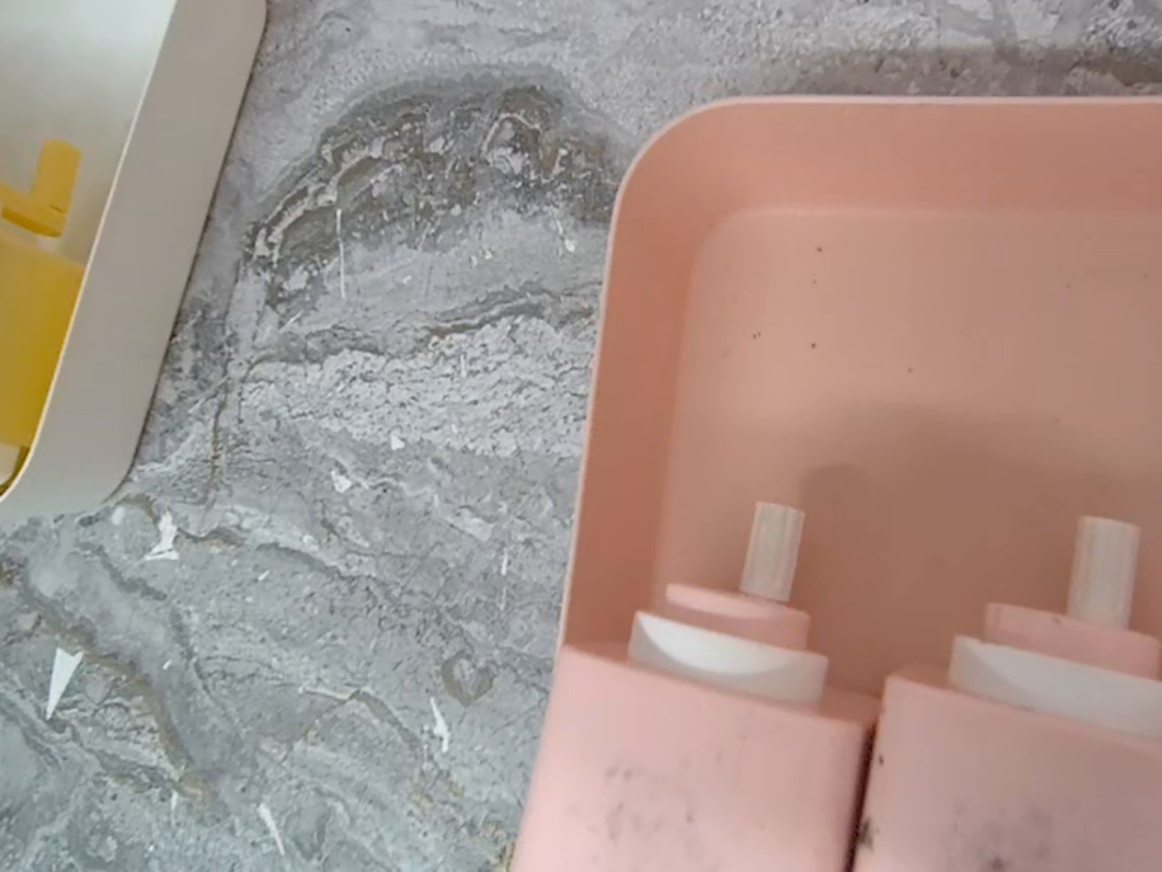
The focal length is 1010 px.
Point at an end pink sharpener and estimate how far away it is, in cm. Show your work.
Pixel: (691, 791)
Edge pixels: (528, 797), (849, 846)
Span in pixels = √((849 - 528)² + (846 - 797)²) = 325 px
True span ≈ 5.2 cm
Depth = focal length × true span / span in pixels = 1010 × 5.2 / 325 = 16.2 cm
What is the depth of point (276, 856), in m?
0.266
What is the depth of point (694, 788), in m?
0.158
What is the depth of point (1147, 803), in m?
0.140
